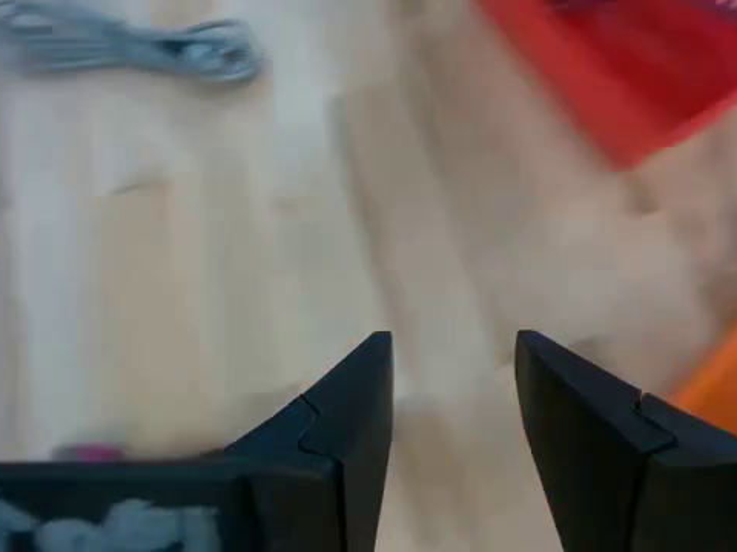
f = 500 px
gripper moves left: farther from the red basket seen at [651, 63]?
Yes
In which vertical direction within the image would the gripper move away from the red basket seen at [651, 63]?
Down
